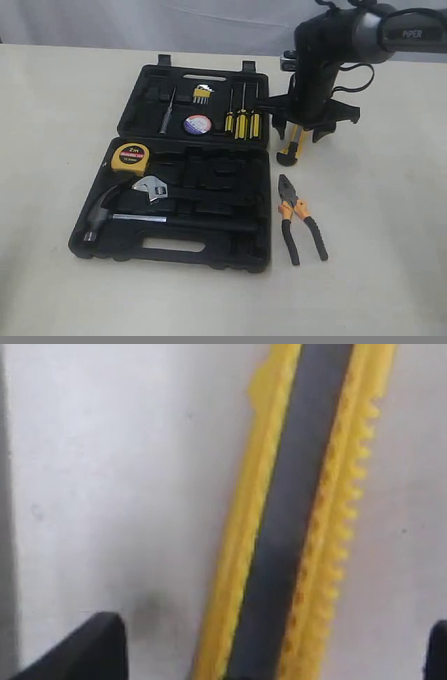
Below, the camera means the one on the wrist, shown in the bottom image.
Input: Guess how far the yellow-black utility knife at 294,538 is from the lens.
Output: approx. 13.2 cm
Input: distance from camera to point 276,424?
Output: approx. 13.0 cm
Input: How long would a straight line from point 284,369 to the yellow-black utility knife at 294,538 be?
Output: approx. 3.2 cm
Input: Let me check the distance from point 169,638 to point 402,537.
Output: approx. 5.1 cm
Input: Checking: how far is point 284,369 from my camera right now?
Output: approx. 12.9 cm
